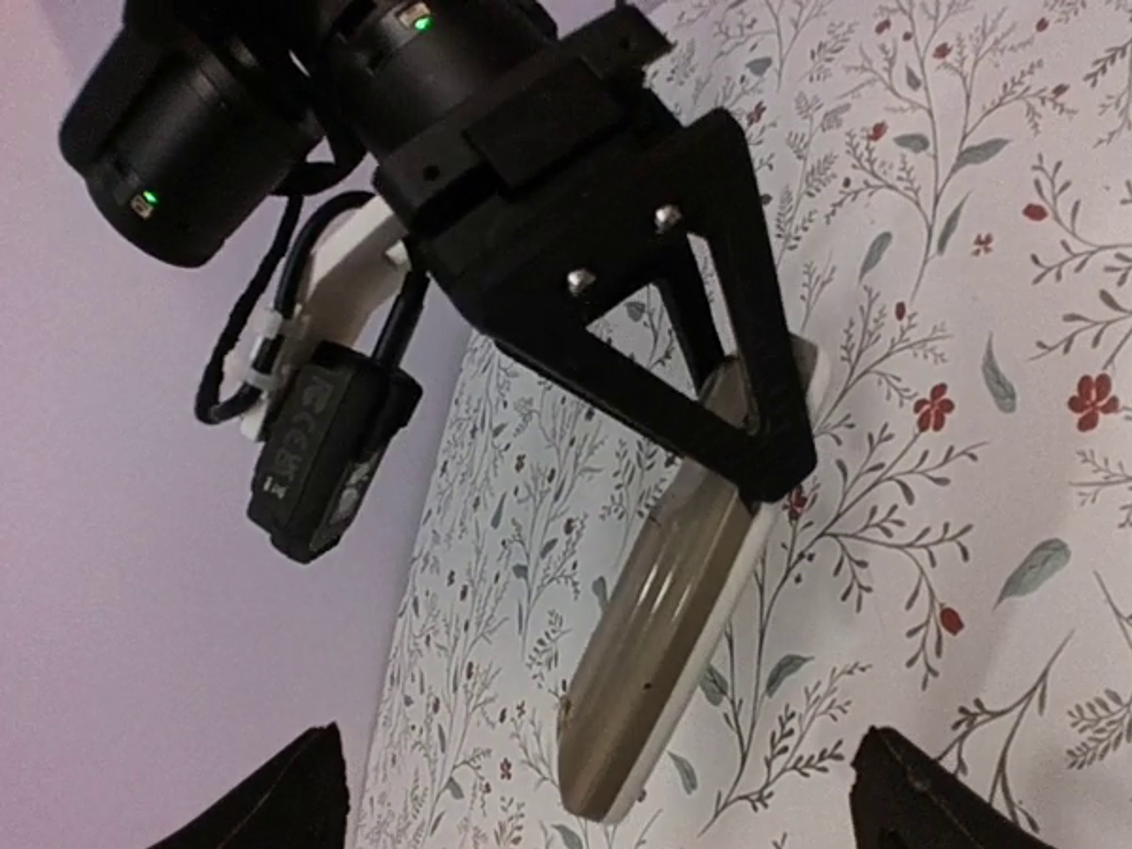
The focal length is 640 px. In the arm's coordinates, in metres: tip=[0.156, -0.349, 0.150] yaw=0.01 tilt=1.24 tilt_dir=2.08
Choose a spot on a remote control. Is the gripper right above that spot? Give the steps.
Remote control: pixel (683, 600)
Going straight down, the gripper lands at: (968, 744)
Gap right in the picture ~ -0.016 m
Gap up in the picture ~ 0.039 m
Picture right, in the arm's axes = (cos(yaw), sin(yaw)) = (cos(0.01), sin(0.01)) = (1.000, 0.010)
Picture up, in the arm's axes = (-sin(yaw), cos(yaw)) = (-0.010, 1.000)
Move = gap right * picture right + gap up * picture up = -0.016 * (1.000, 0.010) + 0.039 * (-0.010, 1.000) = (-0.016, 0.039) m
Target = tip + move = (0.156, -0.349) + (-0.016, 0.039) = (0.140, -0.310) m
Length of the move = sqrt((-0.016)**2 + 0.039**2) = 0.042 m
Lined up (within 0.02 m)? 0.042 >= 0.02, so no
